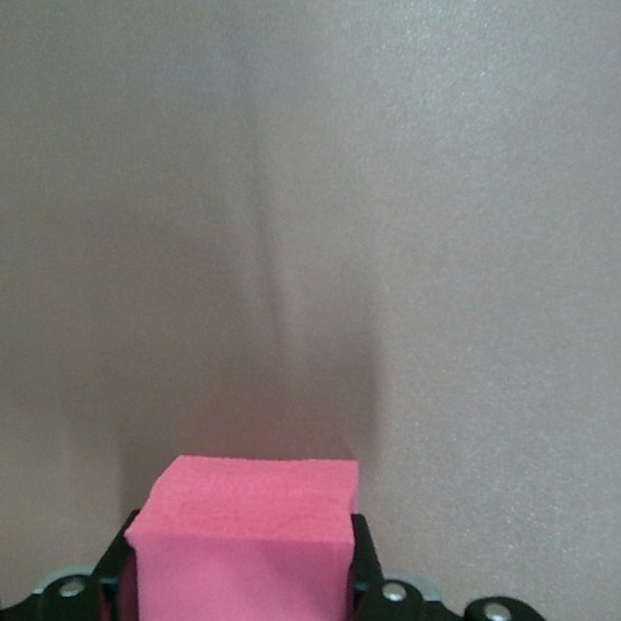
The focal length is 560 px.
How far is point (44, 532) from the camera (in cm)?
19.5
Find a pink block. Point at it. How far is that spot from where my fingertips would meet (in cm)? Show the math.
Where the fingertips would meet: pixel (248, 560), depth ≈ 16.4 cm
Pink block: pixel (241, 543), depth ≈ 12.5 cm
Forward = object depth − fingertip depth = 12.5 − 16.4 = -3.9 cm
Right of the fingertips ≈ 0.1 cm
Down from the fingertips ≈ -1.8 cm
Total distance = √(forward² + right² + down²) = √((-3.9)² + 0.1² + (-1.8)²) = 4.3 cm
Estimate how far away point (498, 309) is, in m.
0.172
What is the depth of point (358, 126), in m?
0.171
